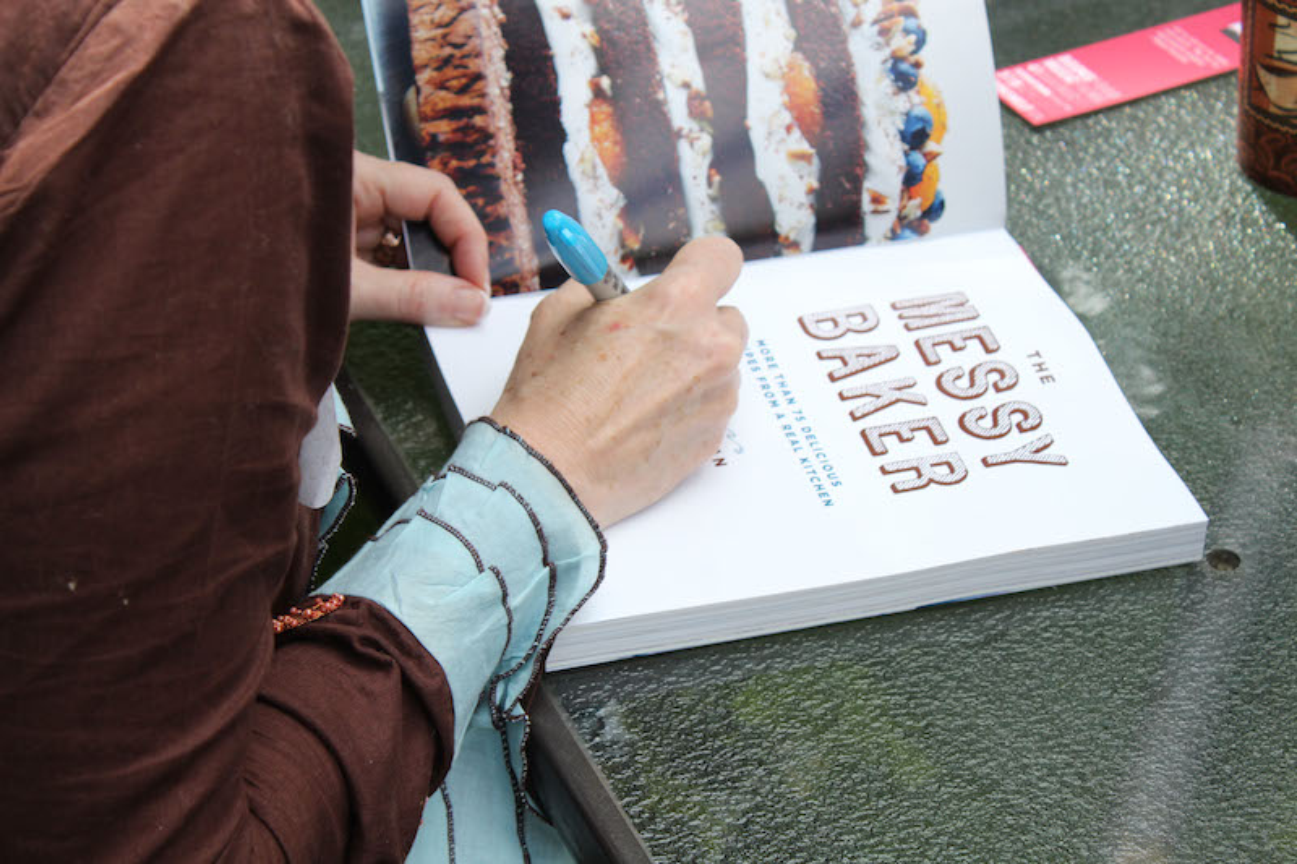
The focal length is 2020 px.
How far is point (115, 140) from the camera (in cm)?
53.8
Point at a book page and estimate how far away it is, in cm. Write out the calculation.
Location: (884, 451)
Endpoints: (469, 419), (1137, 425)
Size in the image = sqrt((1137 - 469)**2 + (425 - 419)**2) = 668 px
True size ~ 24.8 cm
Depth = focal length * true size / size in the image = 2020 * 24.8 / 668 = 75.0 cm
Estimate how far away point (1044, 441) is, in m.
0.752
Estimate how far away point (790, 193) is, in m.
0.857
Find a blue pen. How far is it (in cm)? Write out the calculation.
Location: (581, 256)
Endpoints: (545, 213), (615, 295)
Size in the image = sqrt((615 - 545)**2 + (295 - 213)**2) = 108 px
True size ~ 4.0 cm
Depth = focal length * true size / size in the image = 2020 * 4.0 / 108 = 74.8 cm
